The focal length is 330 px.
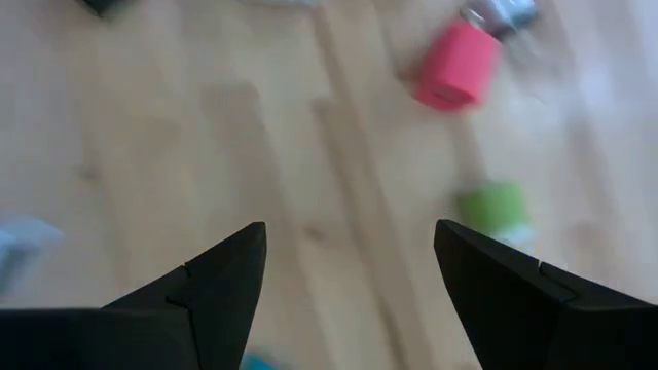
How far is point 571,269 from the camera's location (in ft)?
0.828

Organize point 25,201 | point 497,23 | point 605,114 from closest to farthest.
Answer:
point 25,201 < point 497,23 < point 605,114

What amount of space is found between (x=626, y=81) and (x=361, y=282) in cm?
27.2

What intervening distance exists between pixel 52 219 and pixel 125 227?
0.035m

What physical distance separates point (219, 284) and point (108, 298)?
0.491 feet

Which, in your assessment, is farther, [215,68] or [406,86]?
[406,86]

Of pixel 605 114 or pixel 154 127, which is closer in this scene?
pixel 154 127

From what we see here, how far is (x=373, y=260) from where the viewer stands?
216mm

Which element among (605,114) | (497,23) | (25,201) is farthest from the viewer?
(605,114)

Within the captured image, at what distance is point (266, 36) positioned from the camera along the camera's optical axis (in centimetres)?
20.3

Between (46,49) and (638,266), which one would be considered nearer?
(46,49)

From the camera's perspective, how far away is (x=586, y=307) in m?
0.055

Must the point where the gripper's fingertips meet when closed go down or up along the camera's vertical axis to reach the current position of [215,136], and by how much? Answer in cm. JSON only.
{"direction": "up", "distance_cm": 4.7}

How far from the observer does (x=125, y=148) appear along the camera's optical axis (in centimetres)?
18.3

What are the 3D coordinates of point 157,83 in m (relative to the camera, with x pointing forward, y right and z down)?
(0.188, -0.097, -0.057)

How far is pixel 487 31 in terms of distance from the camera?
21.4 cm

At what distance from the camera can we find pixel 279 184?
0.203 m

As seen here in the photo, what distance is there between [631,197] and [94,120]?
0.385m

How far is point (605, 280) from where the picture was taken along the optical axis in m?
0.259

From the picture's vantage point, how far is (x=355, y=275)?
0.697ft

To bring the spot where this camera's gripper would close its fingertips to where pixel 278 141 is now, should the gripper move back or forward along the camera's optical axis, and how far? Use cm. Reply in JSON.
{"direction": "forward", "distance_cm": 9.4}

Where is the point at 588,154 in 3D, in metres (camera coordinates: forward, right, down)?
(0.260, 0.203, -0.023)

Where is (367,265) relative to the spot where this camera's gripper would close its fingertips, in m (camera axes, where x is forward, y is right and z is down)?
(0.105, 0.014, 0.033)

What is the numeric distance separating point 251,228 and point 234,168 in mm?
105

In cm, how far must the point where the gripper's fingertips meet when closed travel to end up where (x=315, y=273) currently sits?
10.6

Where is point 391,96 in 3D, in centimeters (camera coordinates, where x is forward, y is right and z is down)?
(22.2, 4.1, -5.9)

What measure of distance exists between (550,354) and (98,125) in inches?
8.40
